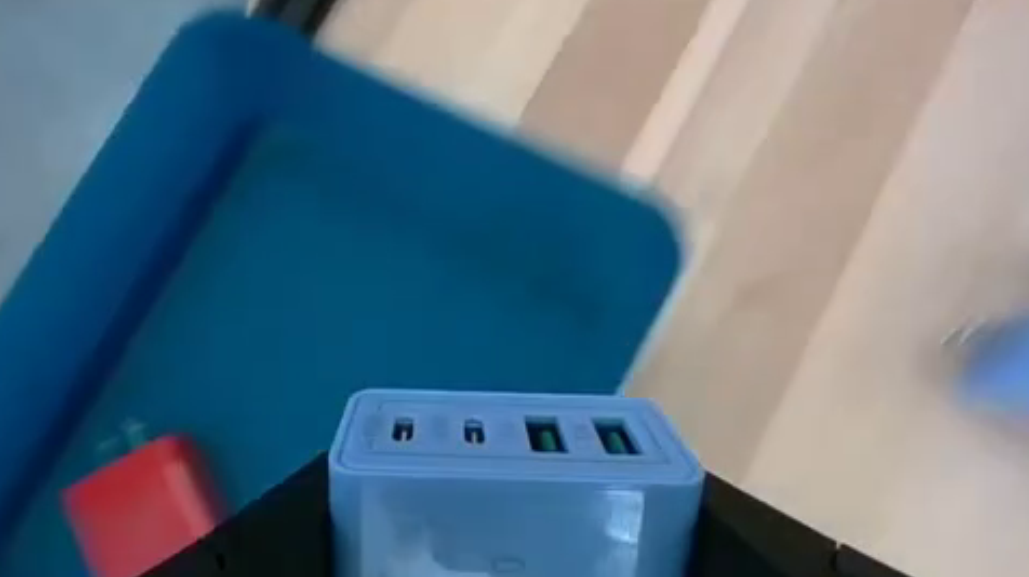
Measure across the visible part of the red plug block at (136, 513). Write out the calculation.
True size: about 5.0 cm
Edges: (80, 543), (206, 476)
Size in the image = sqrt((206 - 80)^2 + (543 - 476)^2) = 143 px
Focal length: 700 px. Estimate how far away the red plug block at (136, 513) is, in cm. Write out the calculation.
Distance from the camera = focal length * true size / size in the image = 700 * 5.0 / 143 = 24.5 cm
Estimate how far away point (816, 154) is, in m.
0.284
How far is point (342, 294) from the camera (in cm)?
28.8
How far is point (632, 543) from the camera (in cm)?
8.2
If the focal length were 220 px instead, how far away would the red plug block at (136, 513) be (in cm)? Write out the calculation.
Distance from the camera = focal length * true size / size in the image = 220 * 5.0 / 143 = 7.7 cm
